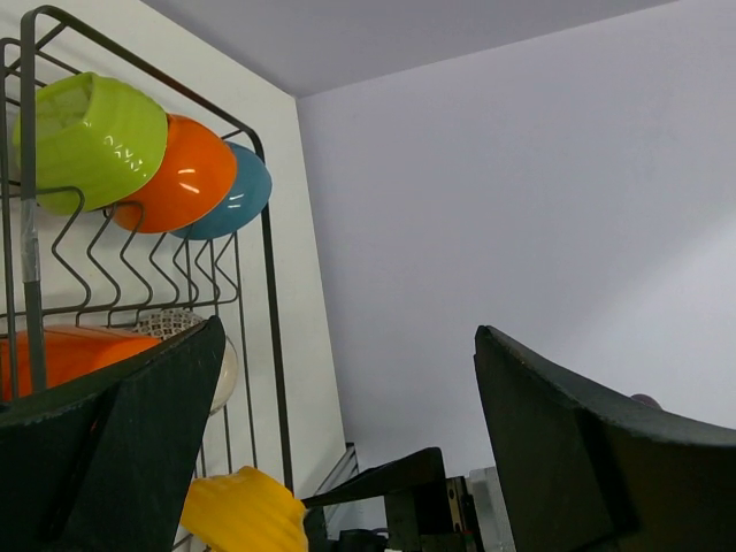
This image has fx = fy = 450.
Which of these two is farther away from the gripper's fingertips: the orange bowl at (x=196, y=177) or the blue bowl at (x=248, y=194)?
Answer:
the blue bowl
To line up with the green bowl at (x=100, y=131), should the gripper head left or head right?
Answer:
left
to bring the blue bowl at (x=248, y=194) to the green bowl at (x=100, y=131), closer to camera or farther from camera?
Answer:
closer
